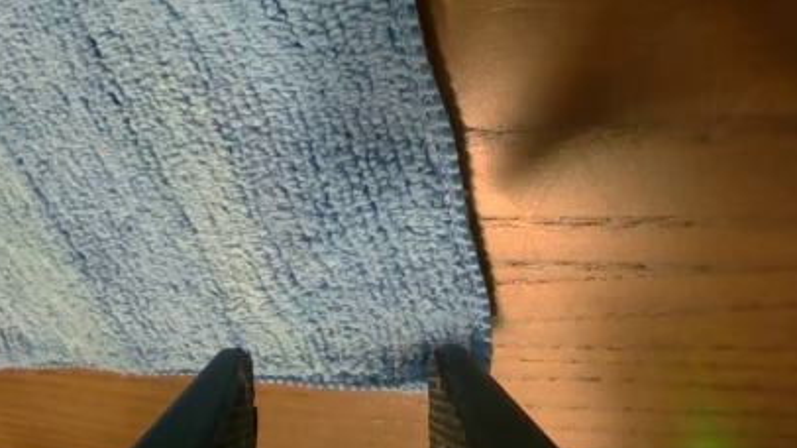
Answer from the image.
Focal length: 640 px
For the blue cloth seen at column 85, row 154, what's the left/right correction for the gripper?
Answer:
Laterally, the blue cloth lies away from the gripper tips by 54 mm left.
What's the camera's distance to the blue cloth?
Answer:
Measured from the camera, the blue cloth is 139 mm away.
